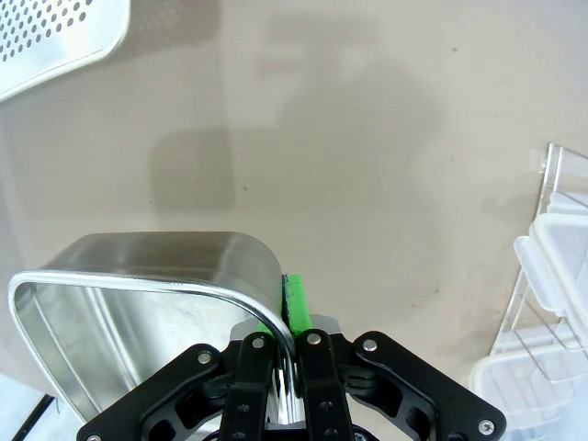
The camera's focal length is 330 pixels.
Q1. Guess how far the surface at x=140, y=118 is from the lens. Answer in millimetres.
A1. 239

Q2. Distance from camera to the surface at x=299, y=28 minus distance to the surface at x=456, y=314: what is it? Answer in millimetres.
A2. -71

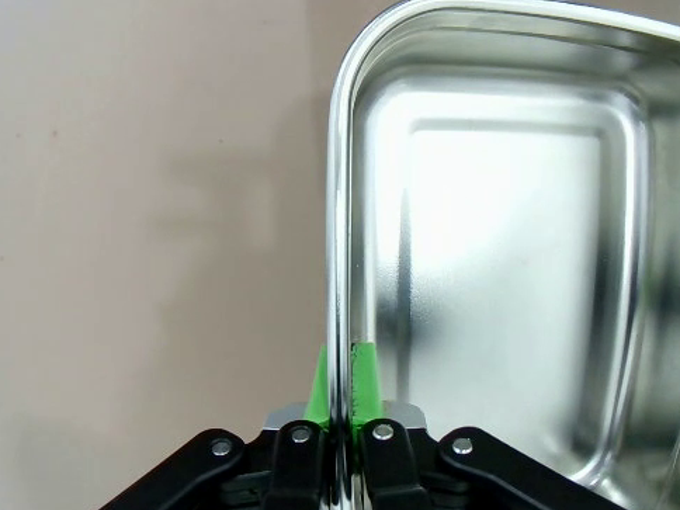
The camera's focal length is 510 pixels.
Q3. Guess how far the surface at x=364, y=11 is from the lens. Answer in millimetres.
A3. 282

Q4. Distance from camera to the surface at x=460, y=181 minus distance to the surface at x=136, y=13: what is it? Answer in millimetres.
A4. -56

